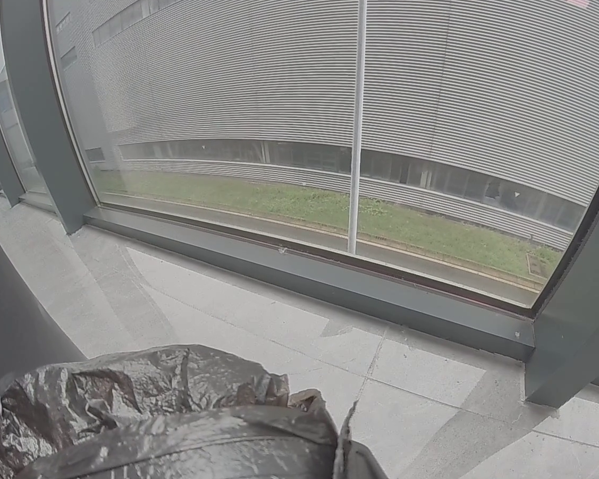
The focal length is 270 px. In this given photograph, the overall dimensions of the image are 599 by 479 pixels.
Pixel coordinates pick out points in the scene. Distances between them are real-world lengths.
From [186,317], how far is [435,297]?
472mm

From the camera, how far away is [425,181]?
0.409 metres

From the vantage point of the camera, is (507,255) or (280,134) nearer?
(507,255)

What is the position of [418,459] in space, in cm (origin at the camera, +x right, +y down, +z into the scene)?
(15.0, 27.8, 25.9)

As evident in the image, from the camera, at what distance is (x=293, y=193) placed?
547 mm

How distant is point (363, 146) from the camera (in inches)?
17.14

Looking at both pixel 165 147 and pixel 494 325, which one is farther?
pixel 165 147

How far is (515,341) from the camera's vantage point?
0.342 m

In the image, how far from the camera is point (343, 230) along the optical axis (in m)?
0.531

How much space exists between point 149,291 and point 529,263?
0.765 meters

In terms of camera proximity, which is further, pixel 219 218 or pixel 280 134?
pixel 219 218

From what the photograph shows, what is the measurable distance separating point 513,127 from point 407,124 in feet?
0.491

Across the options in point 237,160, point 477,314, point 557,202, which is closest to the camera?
point 557,202

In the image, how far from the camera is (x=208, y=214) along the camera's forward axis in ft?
2.314

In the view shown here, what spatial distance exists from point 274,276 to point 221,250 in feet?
0.480

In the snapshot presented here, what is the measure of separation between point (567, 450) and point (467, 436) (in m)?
0.178

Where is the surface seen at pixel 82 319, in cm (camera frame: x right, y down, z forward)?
(-50.8, 15.7, 53.5)

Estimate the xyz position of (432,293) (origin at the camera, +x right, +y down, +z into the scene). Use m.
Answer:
(0.235, 0.090, 0.446)

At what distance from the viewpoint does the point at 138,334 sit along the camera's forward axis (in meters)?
0.484

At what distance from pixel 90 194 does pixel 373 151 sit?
106.8 centimetres

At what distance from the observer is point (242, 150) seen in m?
0.557

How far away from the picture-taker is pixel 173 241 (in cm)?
68.6

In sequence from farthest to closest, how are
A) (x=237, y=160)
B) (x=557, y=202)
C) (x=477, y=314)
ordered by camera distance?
(x=237, y=160) > (x=477, y=314) > (x=557, y=202)
